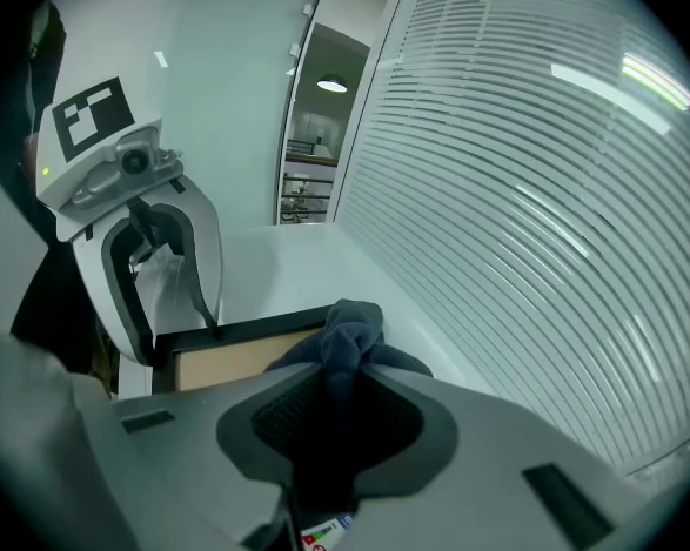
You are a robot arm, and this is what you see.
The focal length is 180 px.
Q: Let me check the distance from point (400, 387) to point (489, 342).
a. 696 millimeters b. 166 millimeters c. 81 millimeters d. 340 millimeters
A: d. 340 millimeters
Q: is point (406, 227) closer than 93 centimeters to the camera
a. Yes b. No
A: a. Yes
